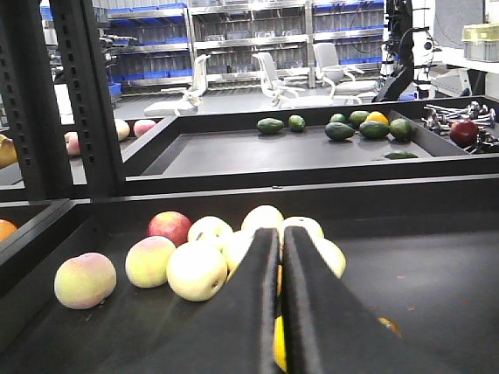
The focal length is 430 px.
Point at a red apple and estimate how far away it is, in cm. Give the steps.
Pixel: (465, 131)
Endpoints: (454, 123), (475, 142)
Size in the image = √((475 − 454)² + (142 − 123)²) = 28 px
Physical size ≈ 7.6 cm
Depth = focal length × physical size ÷ size in the image = 430 × 7.6 ÷ 28 = 116.7 cm
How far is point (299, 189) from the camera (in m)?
0.834
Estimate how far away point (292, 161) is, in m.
1.221
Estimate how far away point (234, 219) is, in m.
0.850
